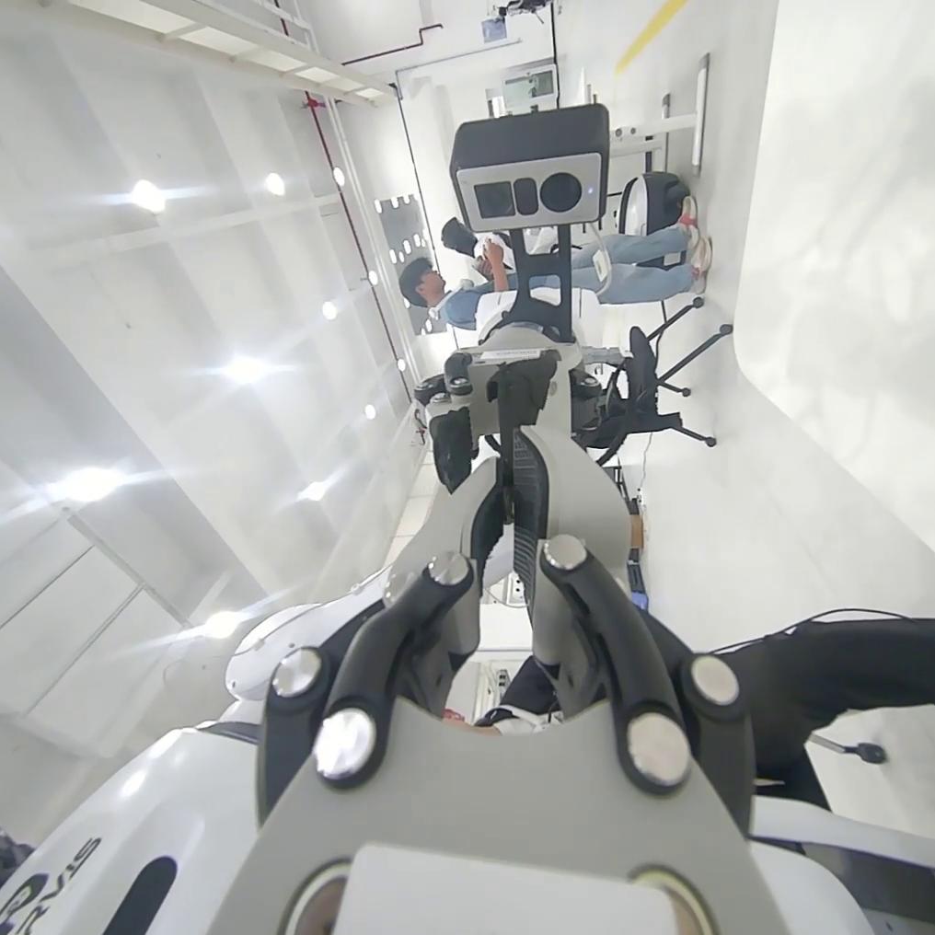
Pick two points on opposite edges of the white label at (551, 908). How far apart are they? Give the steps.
Physical size ≈ 3.6 cm
Edge pixels: (341, 908), (671, 908)
Size in pixels = 671 - 341 = 330 px
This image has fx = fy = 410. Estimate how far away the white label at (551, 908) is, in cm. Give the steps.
Depth = focal length · physical size / size in pixels = 410 · 3.6 / 330 = 4.5 cm
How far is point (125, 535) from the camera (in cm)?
302.4
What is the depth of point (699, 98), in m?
2.061
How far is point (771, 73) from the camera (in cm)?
29.7
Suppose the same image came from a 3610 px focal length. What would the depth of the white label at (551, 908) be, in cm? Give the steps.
Depth = focal length · physical size / size in pixels = 3610 · 3.6 / 330 = 39.4 cm
